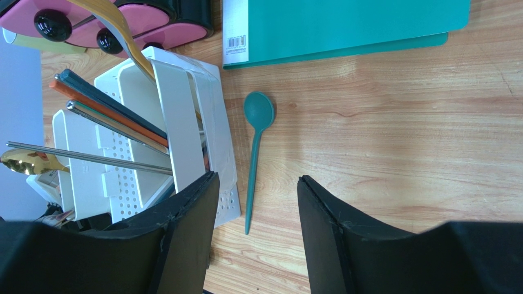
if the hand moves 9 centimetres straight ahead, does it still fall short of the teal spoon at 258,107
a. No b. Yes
b.
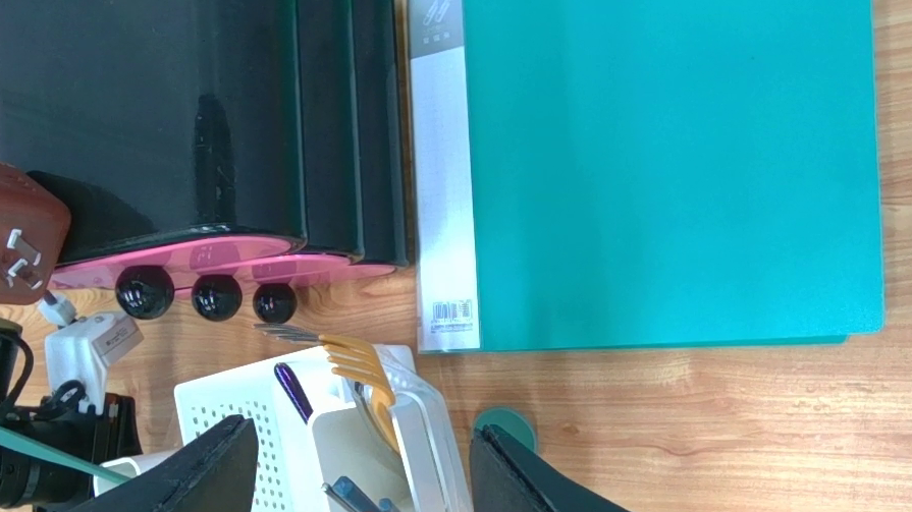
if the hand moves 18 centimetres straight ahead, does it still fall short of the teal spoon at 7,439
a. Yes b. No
b.
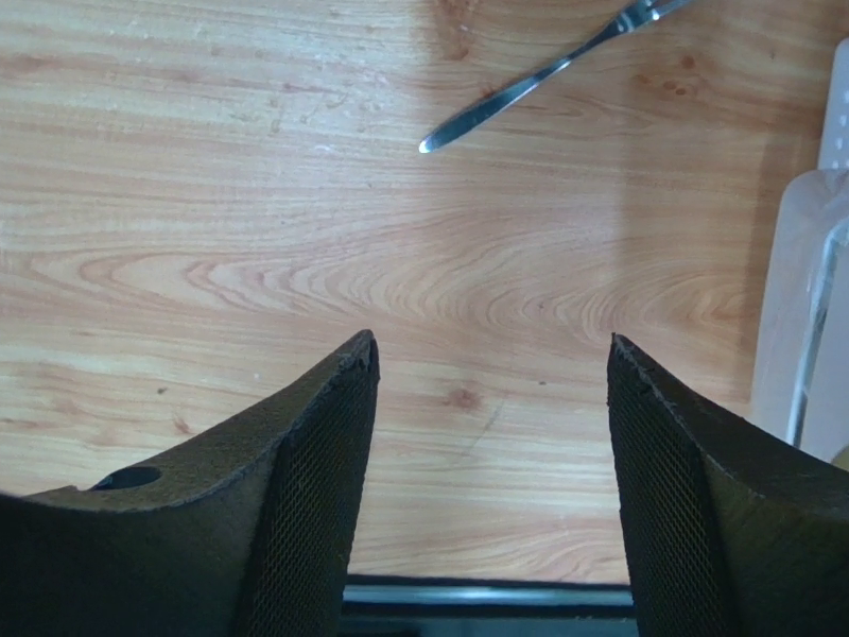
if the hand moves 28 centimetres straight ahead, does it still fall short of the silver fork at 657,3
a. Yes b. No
b.
